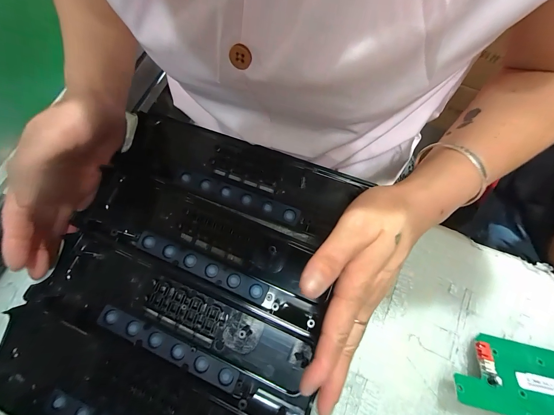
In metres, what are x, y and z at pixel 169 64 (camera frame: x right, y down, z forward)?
(-0.068, -0.090, 0.167)

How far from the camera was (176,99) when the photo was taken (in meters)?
0.316

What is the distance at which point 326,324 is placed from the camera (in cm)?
17.6

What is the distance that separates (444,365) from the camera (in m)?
0.216

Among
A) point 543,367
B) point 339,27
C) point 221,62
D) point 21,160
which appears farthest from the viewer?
point 543,367

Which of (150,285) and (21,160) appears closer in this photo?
(21,160)

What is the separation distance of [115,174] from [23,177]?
0.083m

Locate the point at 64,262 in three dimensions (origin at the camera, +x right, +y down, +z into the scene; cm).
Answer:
(-19.3, 5.0, 24.0)

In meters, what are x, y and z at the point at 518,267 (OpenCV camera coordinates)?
(0.218, 0.054, 0.241)

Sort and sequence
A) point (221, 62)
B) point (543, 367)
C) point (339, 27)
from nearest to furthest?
point (339, 27)
point (221, 62)
point (543, 367)

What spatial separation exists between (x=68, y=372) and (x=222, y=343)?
0.128 metres

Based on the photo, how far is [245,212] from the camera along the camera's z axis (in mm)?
255

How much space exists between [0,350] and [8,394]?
0.113 ft

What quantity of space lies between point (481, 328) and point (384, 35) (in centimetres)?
24.1

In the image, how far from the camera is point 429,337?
223 millimetres

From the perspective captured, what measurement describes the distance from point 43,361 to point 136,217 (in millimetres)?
136

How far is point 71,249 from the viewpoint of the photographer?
0.244 m

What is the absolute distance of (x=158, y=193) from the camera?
0.870ft

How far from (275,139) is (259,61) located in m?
0.108

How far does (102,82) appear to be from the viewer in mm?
229

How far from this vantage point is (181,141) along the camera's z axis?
0.276 metres

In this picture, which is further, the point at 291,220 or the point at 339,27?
the point at 291,220
